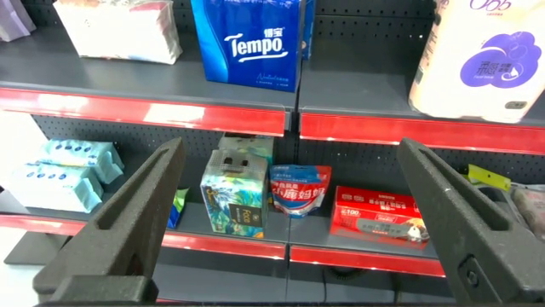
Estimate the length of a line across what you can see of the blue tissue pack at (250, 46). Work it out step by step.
Real size ≈ 15.9 cm
Endpoints: (200, 46), (301, 46)
Size in the image = 301 - 200 = 101 px
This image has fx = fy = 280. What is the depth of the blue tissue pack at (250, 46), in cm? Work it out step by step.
Distance from the camera = focal length · real size / size in the image = 280 · 15.9 / 101 = 44.1 cm
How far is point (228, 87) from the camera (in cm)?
47.0
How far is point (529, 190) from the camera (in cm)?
80.5
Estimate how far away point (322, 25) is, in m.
0.608
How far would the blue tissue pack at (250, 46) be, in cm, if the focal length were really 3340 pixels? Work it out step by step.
Distance from the camera = focal length · real size / size in the image = 3340 · 15.9 / 101 = 525.8 cm
